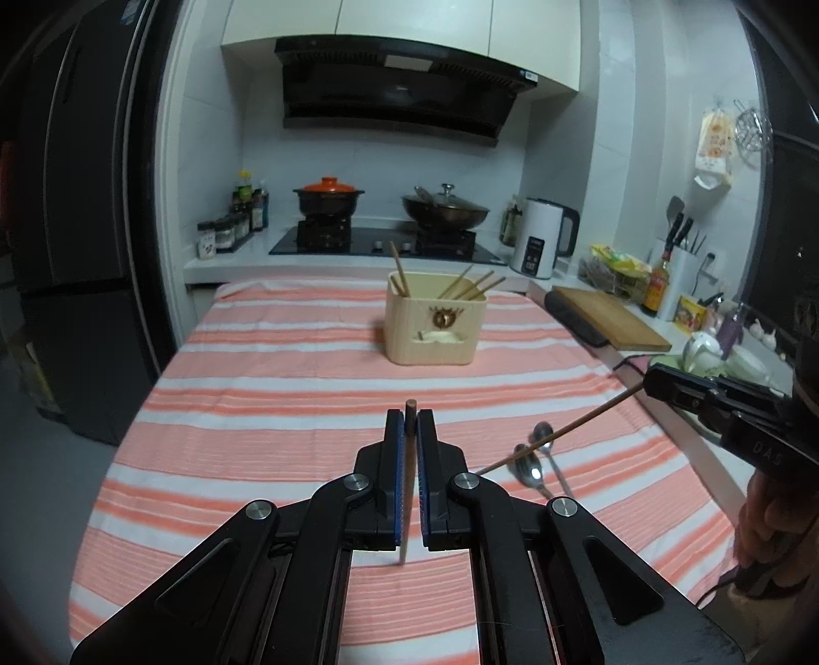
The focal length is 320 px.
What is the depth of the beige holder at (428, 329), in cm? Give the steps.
Actual size ≈ 16.3 cm
Edge pixels: (385, 317), (482, 322)
Apparent size = sqrt((482 - 385)^2 + (322 - 317)^2) = 97 px
Distance = focal length * actual size / apparent size = 320 * 16.3 / 97 = 53.8 cm
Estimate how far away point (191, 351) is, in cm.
49.1
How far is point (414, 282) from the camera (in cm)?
59.7
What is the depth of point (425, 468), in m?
0.087
